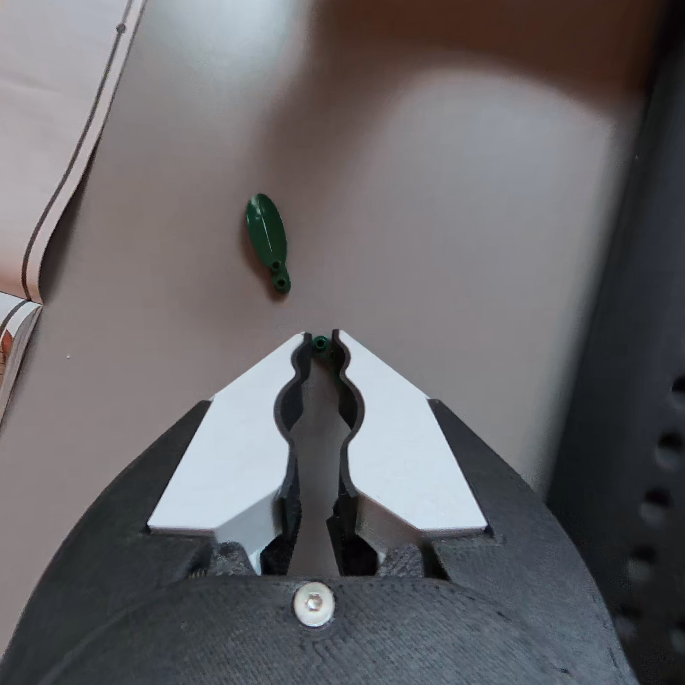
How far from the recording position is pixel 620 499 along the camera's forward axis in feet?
0.432

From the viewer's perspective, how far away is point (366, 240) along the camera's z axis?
0.531 ft

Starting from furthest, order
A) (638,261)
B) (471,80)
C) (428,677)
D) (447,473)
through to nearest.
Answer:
(471,80)
(638,261)
(447,473)
(428,677)

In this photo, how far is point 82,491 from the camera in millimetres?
144

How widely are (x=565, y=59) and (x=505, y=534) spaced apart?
0.212 meters

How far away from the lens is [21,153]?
0.157 meters

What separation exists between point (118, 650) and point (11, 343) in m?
0.159

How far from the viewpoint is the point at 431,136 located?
6.62 inches

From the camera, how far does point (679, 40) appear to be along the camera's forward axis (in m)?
0.163

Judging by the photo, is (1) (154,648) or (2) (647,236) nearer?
(1) (154,648)

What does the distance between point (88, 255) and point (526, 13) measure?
0.233m

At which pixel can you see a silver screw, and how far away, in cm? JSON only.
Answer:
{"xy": [313, 608], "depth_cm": 5.0}

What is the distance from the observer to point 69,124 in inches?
6.35

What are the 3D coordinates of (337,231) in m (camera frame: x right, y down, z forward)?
(-0.003, -0.051, 0.162)

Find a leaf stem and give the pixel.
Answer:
(319,343)

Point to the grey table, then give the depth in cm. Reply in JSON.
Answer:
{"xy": [468, 223], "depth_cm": 16.4}

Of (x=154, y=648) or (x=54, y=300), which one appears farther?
(x=54, y=300)

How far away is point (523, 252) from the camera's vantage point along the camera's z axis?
0.164 metres

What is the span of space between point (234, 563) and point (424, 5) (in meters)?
0.235

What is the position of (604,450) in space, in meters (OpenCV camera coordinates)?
(0.101, 0.043, 0.136)
